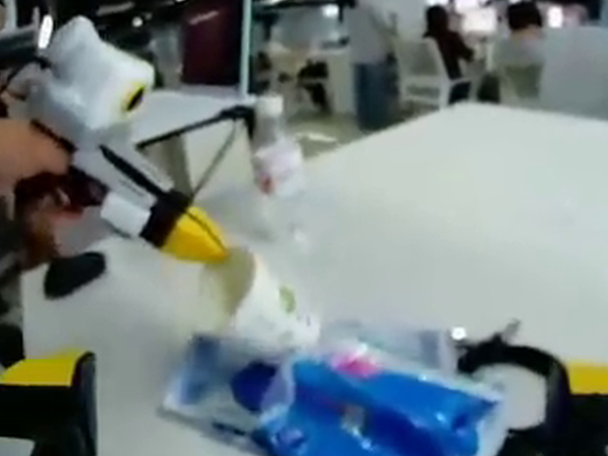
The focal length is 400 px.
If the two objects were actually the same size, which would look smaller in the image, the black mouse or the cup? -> The black mouse
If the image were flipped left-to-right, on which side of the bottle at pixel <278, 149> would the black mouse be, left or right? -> Right
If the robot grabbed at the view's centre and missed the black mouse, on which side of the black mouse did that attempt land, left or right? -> Right
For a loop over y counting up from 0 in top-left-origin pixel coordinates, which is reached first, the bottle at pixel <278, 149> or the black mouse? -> The bottle
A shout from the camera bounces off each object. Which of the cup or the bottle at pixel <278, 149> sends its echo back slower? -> The bottle
